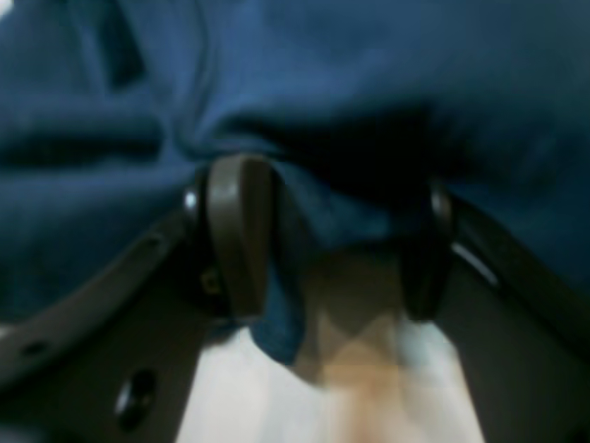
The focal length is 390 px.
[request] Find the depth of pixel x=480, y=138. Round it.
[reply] 0.09 m.
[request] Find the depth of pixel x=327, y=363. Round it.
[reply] 0.15 m.
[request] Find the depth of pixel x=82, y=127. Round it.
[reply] 0.15 m.
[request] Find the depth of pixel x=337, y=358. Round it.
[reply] 0.15 m.
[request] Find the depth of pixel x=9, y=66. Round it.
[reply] 0.16 m.
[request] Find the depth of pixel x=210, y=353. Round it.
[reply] 0.16 m.
